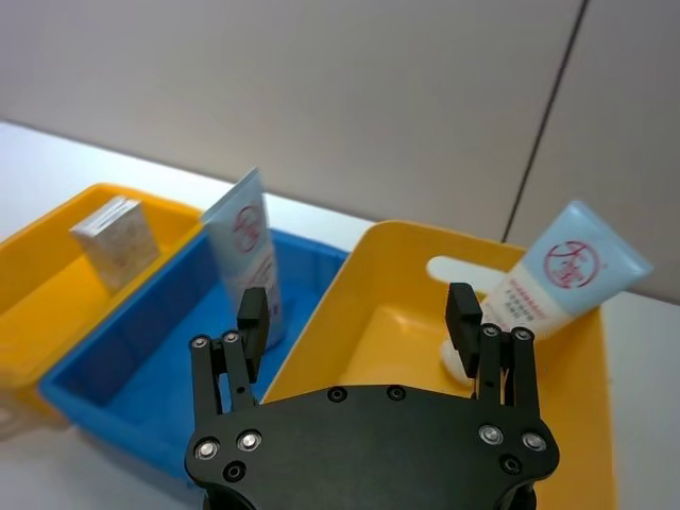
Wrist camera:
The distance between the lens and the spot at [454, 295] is 17.4 cm.
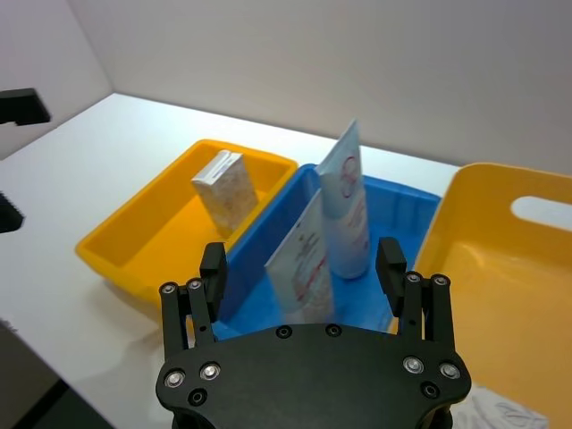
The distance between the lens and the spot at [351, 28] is 43.3 cm.
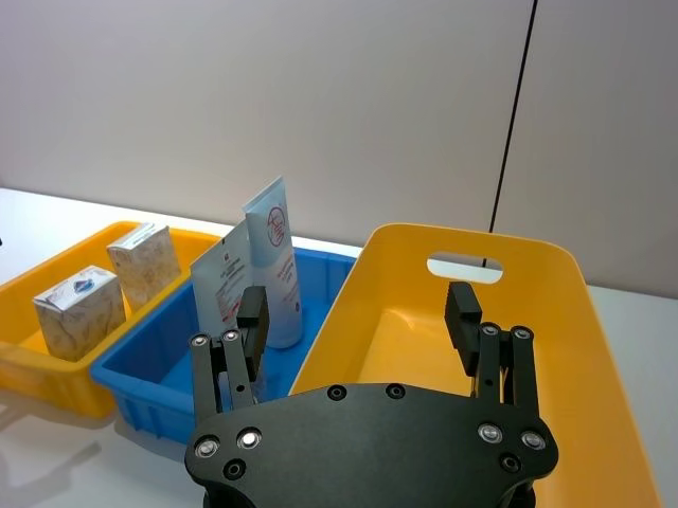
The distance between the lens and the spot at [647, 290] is 52.9 cm.
